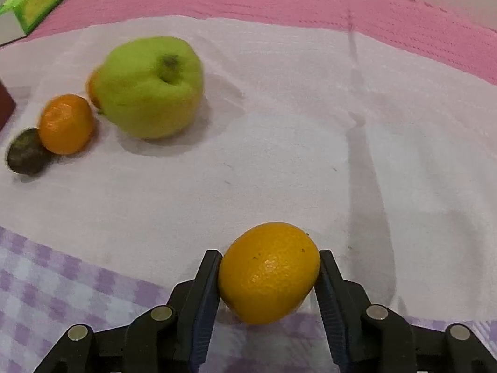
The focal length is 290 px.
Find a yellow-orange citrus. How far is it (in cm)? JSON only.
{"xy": [268, 272], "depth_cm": 9.4}
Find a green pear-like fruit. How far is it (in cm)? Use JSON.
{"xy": [152, 88], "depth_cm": 12.6}
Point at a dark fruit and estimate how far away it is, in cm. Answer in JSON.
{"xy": [29, 152], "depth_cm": 14.2}
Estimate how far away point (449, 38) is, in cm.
25.9
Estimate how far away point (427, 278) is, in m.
0.128
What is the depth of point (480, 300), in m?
0.121
